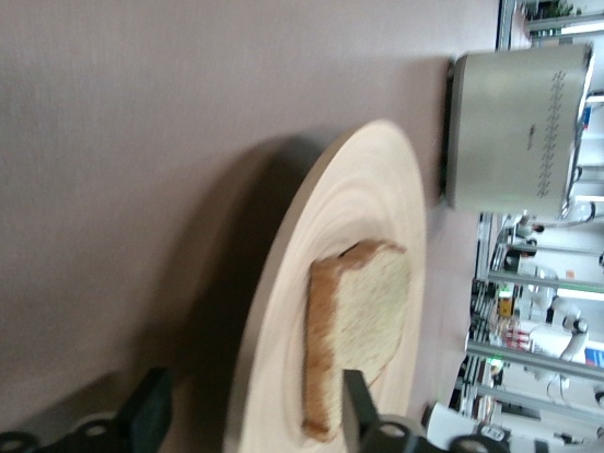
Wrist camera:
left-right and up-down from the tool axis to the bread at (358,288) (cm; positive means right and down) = [+5.5, -2.8]
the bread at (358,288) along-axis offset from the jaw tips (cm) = 9.1
